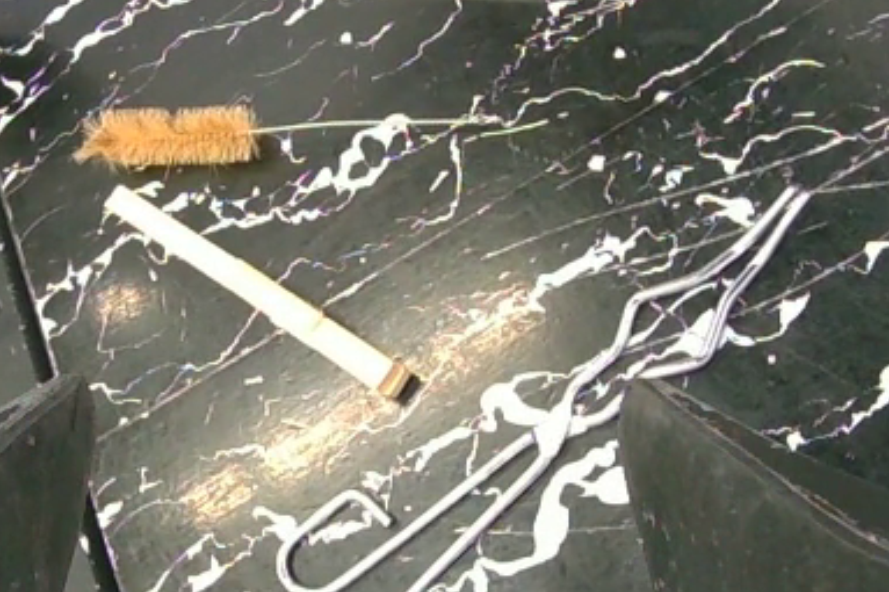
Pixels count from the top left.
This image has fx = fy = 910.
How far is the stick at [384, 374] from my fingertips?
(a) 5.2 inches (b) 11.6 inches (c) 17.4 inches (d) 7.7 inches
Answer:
(d) 7.7 inches
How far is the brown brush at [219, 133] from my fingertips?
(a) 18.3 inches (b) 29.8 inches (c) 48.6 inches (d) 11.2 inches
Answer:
(d) 11.2 inches
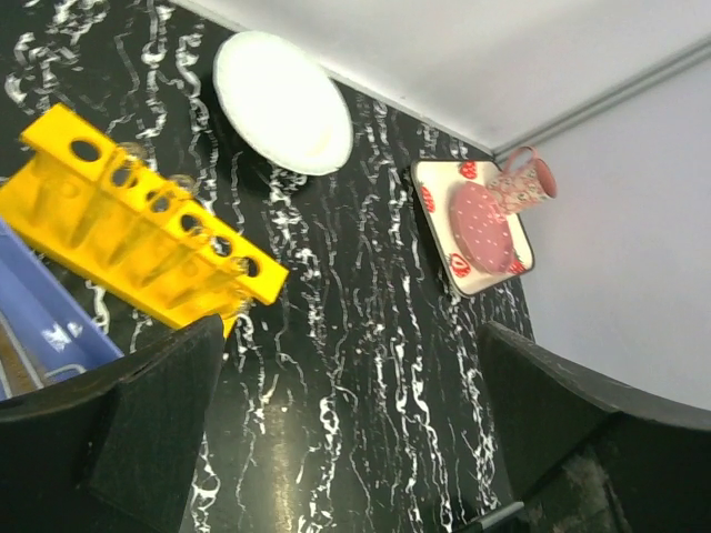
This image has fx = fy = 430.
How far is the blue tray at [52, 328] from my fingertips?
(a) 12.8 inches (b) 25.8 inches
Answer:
(a) 12.8 inches
